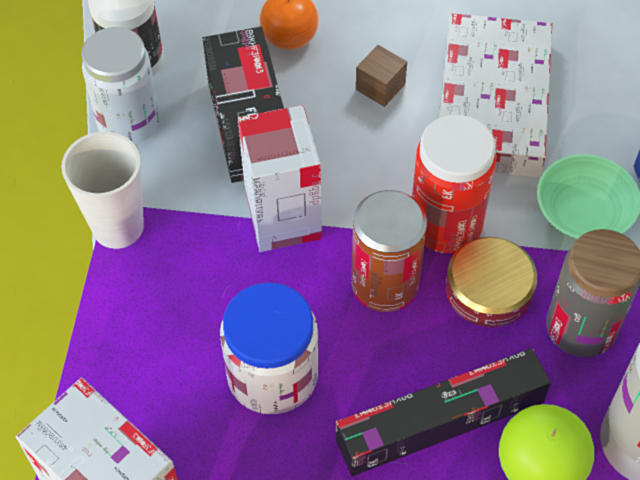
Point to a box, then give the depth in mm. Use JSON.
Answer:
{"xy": [281, 177], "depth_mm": 1142}

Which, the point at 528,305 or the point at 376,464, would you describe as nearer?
the point at 376,464

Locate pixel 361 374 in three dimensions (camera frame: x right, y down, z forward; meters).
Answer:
(0.039, 0.126, 1.176)

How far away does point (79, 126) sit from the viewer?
7.233 ft

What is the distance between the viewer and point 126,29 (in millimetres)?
1240

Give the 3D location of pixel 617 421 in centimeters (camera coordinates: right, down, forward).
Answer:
(25.6, 15.6, 107.9)

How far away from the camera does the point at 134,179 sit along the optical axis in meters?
1.159

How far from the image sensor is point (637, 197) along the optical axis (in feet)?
4.078

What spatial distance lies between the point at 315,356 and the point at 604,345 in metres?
0.272

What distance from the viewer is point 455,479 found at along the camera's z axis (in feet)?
3.680

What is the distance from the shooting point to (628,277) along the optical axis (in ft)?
3.535

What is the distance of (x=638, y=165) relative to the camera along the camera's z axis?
4.198 feet

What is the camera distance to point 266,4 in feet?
4.423

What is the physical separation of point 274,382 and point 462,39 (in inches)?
18.18

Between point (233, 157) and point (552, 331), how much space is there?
356 millimetres

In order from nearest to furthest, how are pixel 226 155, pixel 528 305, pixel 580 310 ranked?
pixel 580 310 → pixel 528 305 → pixel 226 155

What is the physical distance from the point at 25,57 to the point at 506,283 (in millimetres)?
1365

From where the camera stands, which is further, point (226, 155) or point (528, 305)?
point (226, 155)
